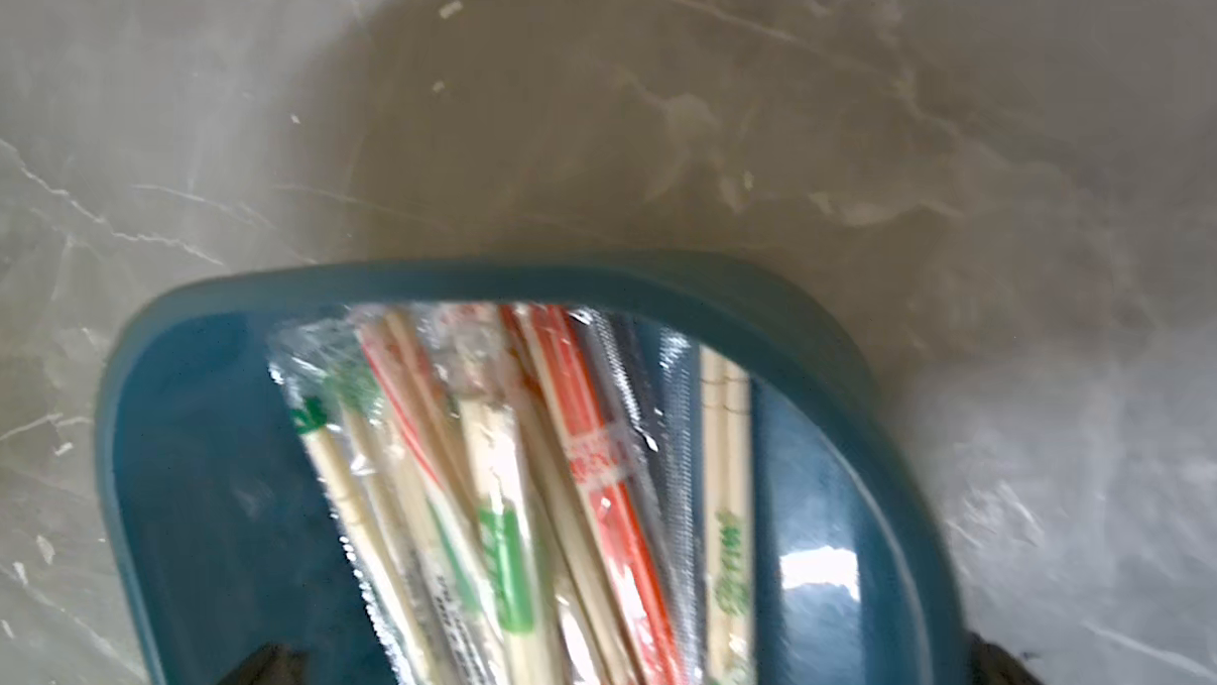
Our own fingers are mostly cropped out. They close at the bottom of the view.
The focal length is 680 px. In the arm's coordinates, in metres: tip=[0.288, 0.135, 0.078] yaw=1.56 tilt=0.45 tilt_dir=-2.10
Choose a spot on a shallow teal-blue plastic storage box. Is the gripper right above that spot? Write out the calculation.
Shallow teal-blue plastic storage box: pixel (871, 580)
Spot straight below the gripper: (695, 509)
Error right in the picture ≈ 0.034 m
Error up in the picture ≈ -0.015 m
Picture right, in the arm's axes = (cos(yaw), sin(yaw)) = (cos(1.56), sin(1.56)) = (0.011, 1.000)
Picture up, in the arm's axes = (-sin(yaw), cos(yaw)) = (-1.000, 0.011)
Move = error right × picture right + error up × picture up = 0.034 × (0.011, 1.000) + (-0.015) × (-1.000, 0.011) = (0.015, 0.034) m
New position = tip + move = (0.288, 0.135) + (0.015, 0.034) = (0.303, 0.169) m
Length of the move = √(0.015² + 0.034²) = 0.037 m
Lined up (within 0.02 m)? 0.037 ≥ 0.02, so no
